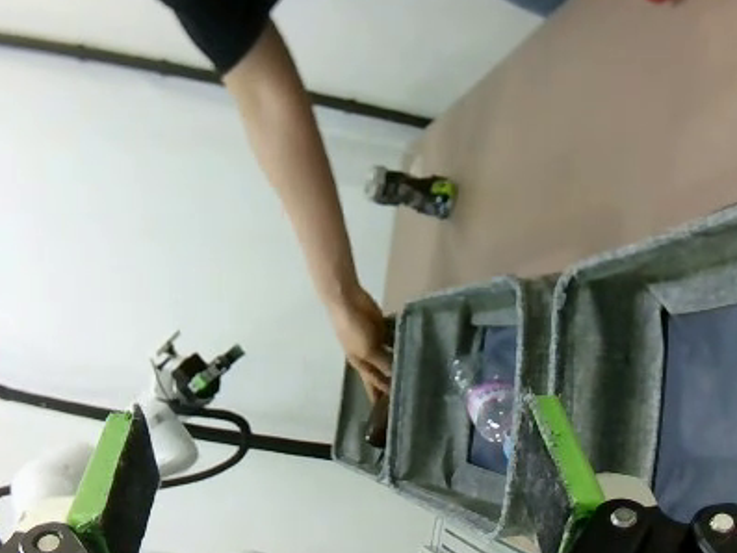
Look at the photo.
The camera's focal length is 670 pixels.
(1) Need depth of point (333, 414) from the camera. Reply in plain English.
Solution: Roughly 1.54 meters from the viewpoint.
(2) Say how much deeper point (199, 138) sits than point (130, 503). Reply in plain English.
Solution: Depth difference is 1.49 meters.
(3) Please tell me the depth of point (307, 399) as seen from the camera. Reply in plain English.
Solution: Roughly 1.54 meters.
(4) At what distance from the camera does point (721, 334) appear? Reply in plain English.
Solution: Maybe 0.42 meters.
